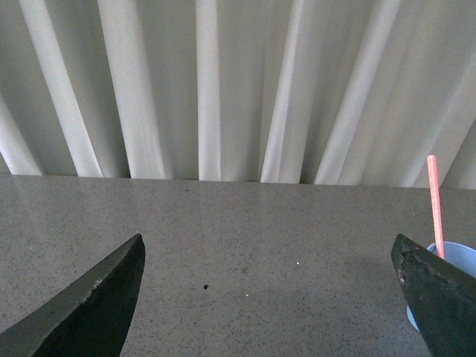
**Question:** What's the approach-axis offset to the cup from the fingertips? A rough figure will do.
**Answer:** The approach-axis offset between the TCP and the cup is 178 millimetres.

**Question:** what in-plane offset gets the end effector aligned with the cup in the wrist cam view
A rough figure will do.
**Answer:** The end effector points straight at the cup after shifting 253 millimetres right and 178 millimetres down.

